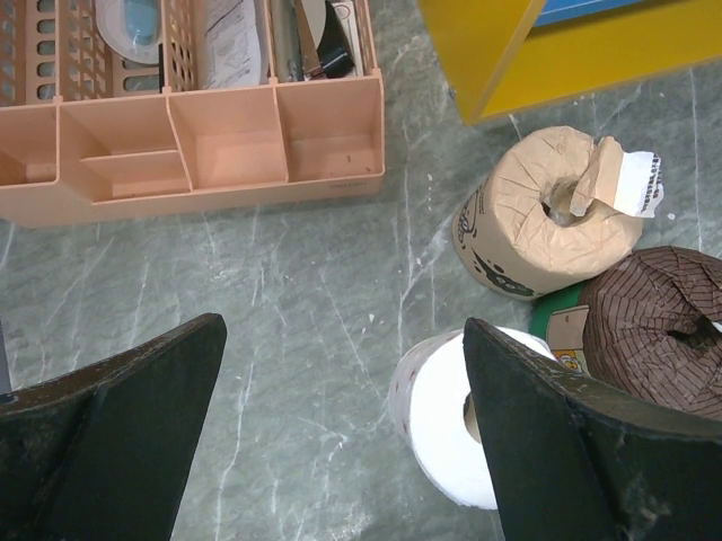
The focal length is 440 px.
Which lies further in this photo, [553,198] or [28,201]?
[28,201]

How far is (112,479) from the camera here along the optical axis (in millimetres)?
91

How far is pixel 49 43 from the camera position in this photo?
0.428 meters

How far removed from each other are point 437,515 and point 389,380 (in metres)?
0.118

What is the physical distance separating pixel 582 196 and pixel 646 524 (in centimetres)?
27.7

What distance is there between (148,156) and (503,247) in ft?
0.944

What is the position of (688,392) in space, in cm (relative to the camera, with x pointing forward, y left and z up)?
(26.5, -20.0, -7.3)

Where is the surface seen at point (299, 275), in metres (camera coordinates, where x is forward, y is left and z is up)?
(0.399, 0.054, -0.002)

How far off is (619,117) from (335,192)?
301 mm

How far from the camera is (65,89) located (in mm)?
335

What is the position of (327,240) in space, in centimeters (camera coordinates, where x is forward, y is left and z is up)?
(40.6, 3.0, 3.0)

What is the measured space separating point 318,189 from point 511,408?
309 millimetres

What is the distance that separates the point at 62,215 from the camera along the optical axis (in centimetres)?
37.7

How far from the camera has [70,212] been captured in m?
0.371

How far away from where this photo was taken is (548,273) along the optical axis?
30.0cm

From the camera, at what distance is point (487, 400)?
0.127 meters

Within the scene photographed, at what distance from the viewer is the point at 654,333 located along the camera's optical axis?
0.907ft

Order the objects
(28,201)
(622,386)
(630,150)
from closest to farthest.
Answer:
(622,386)
(28,201)
(630,150)

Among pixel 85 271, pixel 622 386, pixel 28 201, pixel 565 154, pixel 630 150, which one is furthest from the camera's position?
pixel 630 150

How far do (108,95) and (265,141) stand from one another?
6.23 inches

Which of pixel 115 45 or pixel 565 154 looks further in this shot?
pixel 115 45

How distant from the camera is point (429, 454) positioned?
0.266 m

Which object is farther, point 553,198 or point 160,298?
point 160,298
